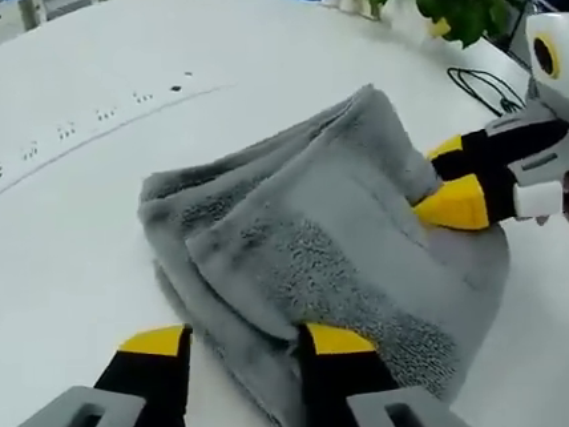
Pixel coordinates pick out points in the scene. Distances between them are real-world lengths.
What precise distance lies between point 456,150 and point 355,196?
108 mm

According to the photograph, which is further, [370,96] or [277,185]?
[370,96]

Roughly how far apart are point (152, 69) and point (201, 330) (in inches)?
11.71

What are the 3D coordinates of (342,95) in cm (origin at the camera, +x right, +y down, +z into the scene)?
(6.8, -13.4, 29.9)

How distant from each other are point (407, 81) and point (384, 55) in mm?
88

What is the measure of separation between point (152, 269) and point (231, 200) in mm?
73

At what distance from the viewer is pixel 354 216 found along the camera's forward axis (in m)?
0.150

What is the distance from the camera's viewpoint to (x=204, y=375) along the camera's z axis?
0.130m

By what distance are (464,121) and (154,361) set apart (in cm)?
43.5

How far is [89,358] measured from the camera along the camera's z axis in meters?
0.119

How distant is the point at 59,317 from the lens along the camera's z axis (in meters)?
0.126

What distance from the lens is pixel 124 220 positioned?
17.3 centimetres

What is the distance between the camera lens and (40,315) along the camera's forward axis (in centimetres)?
12.2

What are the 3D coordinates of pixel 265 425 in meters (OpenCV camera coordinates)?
(-0.007, 0.113, 0.120)

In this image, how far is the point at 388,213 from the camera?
164 mm

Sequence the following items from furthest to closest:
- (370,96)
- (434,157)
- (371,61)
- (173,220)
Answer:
(371,61)
(434,157)
(370,96)
(173,220)

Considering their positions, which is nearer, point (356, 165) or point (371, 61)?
point (356, 165)

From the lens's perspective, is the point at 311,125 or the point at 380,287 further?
the point at 311,125

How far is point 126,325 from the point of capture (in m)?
0.136

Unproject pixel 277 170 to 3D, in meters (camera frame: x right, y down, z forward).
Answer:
(-0.004, -0.022, 0.148)

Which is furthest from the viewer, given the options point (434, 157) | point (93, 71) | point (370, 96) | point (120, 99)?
point (93, 71)

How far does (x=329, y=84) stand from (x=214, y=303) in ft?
0.928

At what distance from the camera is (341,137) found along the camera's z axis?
0.162 meters
